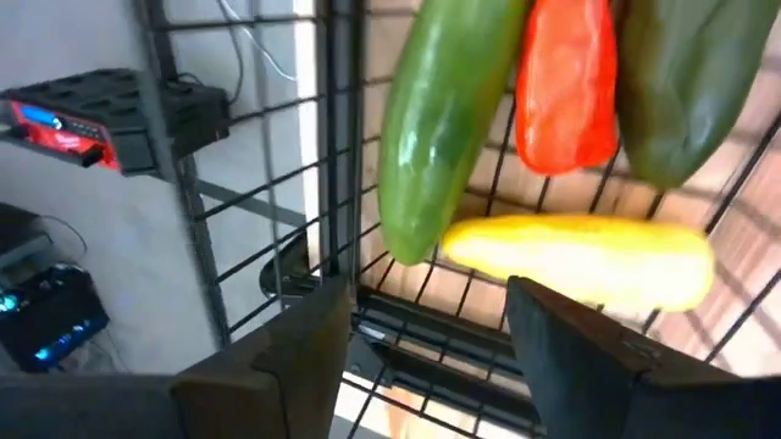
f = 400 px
Input: In the wrist camera image, what side-to-side and up-down translation aligns the tool tip with the orange carrot seen at (564,85)?
Output: right: 2 in; up: 2 in
Input: Am I supposed to move up or down in my camera frame to point at the green cucumber seen at (433,135)?
Output: up
Input: Robot, how far forward along the tool axis is the green cucumber seen at (433,135) from your fingertips?
Output: 3 in
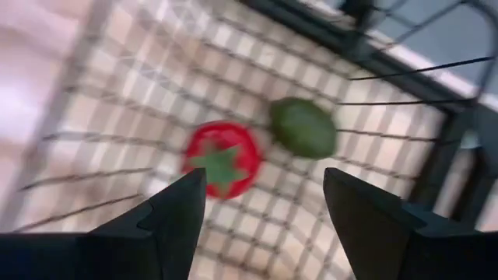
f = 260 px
Input: Robot, how far forward along the tool axis is the red tomato seen at (222,159) from your fingertips?
Output: 3 in
